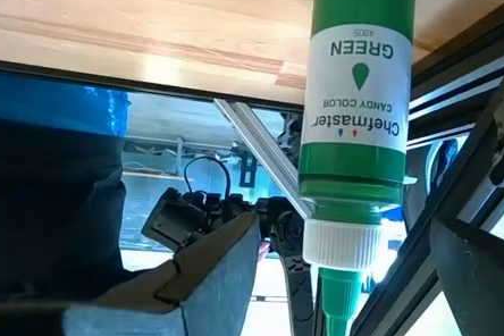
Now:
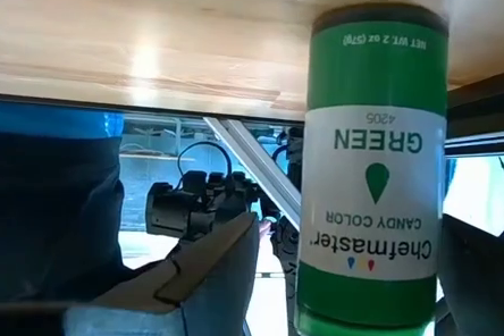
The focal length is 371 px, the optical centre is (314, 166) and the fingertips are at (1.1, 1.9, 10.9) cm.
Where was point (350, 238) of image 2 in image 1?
[340, 115]
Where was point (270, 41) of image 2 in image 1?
out of view
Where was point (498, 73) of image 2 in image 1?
[454, 36]
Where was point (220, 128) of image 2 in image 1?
[229, 111]
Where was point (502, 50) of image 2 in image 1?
[452, 8]
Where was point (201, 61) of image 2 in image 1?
[217, 21]
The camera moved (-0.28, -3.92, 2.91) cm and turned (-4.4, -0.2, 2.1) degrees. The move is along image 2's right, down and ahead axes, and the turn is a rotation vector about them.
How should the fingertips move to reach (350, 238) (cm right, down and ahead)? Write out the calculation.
Same point in image 1: (340, 115)
Lens distortion: small
With the camera's turn undone = (340, 115) rotated by (4.4, 0.2, -2.1) degrees = (339, 85)
Parallax in y = 85 - 238 = -153 px
Pixels from centre = 85 - 166 = -81 px
Depth = (focal length × move down - pixels from centre × move ahead) / parallax = (371 × (-3.92) - (-81) × 2.91) / (-153) = (-1454.32 - (-235.71)) / (-153) = -1218.61 / (-153) = 8.0 cm
Right of the camera = (x - centre x) × depth / focal length = (350 - 314) × 8.0 / 371 = 0.8 cm
Down from the camera = (y - centre y) × depth / focal length = (238 - 166) × 8.0 / 371 = 1.6 cm
Offset = (right, down, depth) - fingertips = (0.8, 1.6, 8.0) - (1.1, 1.9, 10.9) = (-0.3, -0.3, -2.9) cm
If I closed now, would that point be between the fingertips? maybe
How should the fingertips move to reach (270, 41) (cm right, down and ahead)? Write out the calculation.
Same point in image 1: out of view, so can't triangulate
Depth ≈ 10.8 cm
Right of the camera = (x - centre x) × depth / focal length = (270 - 314) × 10.8 / 371 = -1.3 cm
Down from the camera = (y - centre y) × depth / focal length = (41 - 166) × 10.8 / 371 = -3.6 cm
Offset = (right, down, depth) - fingertips = (-1.3, -3.6, 10.8) - (1.1, 1.9, 10.9) = (-2.4, -5.5, -0.1) cm
If I closed now, would that point be between the fingertips? no
